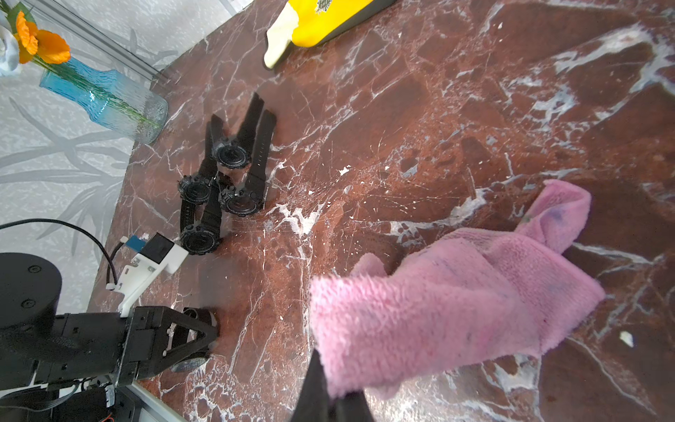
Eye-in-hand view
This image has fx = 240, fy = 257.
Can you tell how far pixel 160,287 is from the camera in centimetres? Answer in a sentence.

The distance from the camera to pixel 160,287 comes out to 43.3 centimetres.

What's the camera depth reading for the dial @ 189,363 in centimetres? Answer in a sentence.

The distance from the camera to the dial @ 189,363 is 31.6 centimetres.

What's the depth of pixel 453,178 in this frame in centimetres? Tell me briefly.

Pixel 453,178 is at a depth of 21.7 centimetres.

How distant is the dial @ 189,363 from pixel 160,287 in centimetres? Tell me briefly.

Pixel 160,287 and the dial @ 189,363 are 18.1 centimetres apart.

